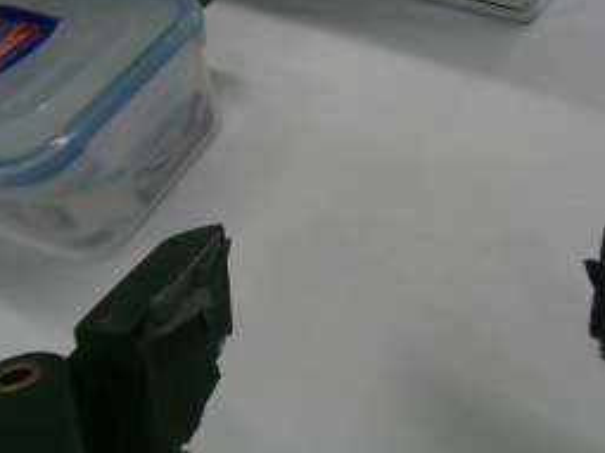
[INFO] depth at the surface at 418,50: 223 millimetres
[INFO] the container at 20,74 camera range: 167 millimetres
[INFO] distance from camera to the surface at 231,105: 222 millimetres
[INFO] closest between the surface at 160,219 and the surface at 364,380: the surface at 364,380
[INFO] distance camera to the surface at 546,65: 206 millimetres
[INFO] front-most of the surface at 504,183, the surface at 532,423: the surface at 532,423
